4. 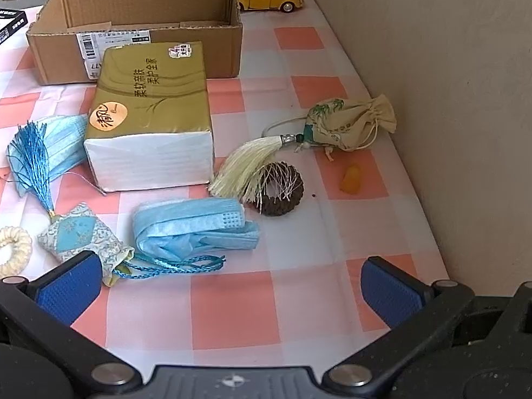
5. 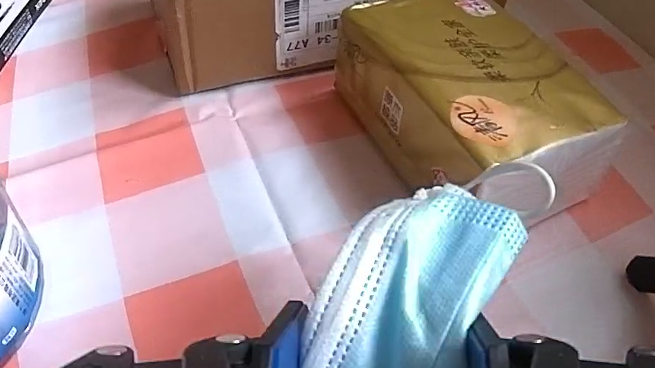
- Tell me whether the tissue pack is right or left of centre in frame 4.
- left
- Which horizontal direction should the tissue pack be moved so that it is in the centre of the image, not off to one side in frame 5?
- left
